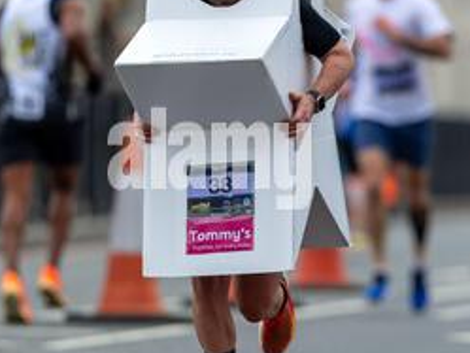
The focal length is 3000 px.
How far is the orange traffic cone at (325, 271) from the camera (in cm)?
1820.3
